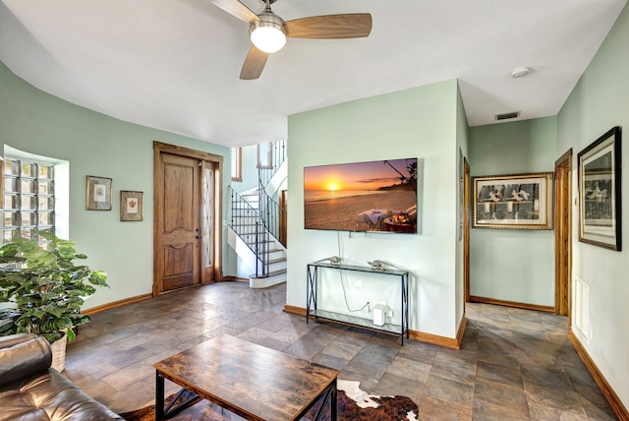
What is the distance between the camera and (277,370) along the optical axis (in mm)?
1787

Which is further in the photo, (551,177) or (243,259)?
(243,259)

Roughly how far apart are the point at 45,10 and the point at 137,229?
127 inches

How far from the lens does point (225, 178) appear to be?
6.09m

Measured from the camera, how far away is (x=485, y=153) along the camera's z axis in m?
4.61

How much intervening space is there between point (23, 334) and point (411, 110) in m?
3.58

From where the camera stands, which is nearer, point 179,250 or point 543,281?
point 543,281

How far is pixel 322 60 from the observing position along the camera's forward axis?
271 cm

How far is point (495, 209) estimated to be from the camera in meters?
4.50

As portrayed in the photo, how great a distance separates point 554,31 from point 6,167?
17.5ft

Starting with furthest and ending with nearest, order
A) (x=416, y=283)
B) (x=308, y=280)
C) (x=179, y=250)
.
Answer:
1. (x=179, y=250)
2. (x=308, y=280)
3. (x=416, y=283)

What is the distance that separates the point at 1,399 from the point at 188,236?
13.8 ft

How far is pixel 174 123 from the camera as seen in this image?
4.59m

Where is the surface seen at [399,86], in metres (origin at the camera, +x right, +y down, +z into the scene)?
(0.90, -1.32, 3.24)

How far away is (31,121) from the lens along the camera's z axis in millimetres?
3395

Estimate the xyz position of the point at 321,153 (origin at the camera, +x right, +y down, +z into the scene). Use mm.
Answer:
(94, -722, 3896)

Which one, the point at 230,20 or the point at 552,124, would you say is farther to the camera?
the point at 552,124

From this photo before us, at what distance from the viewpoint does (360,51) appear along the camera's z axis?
2570 millimetres

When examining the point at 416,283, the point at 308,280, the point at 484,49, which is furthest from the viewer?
the point at 308,280

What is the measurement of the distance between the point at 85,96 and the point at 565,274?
6.44 m

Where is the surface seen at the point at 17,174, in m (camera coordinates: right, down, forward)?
(-3.37, -0.41, 3.45)

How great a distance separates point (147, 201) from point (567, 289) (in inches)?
241

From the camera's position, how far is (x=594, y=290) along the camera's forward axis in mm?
2631
